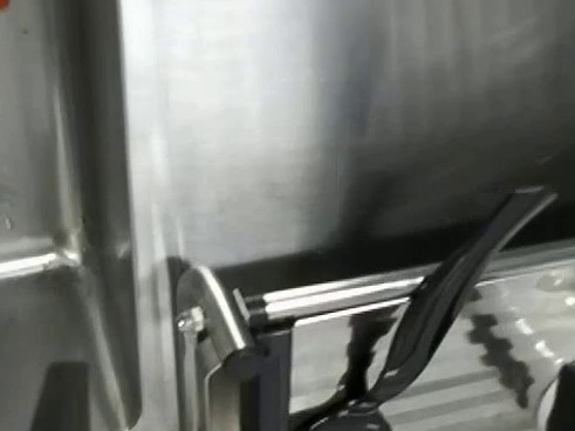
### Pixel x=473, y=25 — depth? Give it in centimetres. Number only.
39

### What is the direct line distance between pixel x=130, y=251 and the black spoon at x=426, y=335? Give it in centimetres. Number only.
14

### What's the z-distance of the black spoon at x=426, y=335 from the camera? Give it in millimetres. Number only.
384

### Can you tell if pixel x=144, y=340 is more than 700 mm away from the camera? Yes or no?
No

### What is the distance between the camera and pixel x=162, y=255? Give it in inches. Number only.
16

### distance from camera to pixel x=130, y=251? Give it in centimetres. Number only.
40

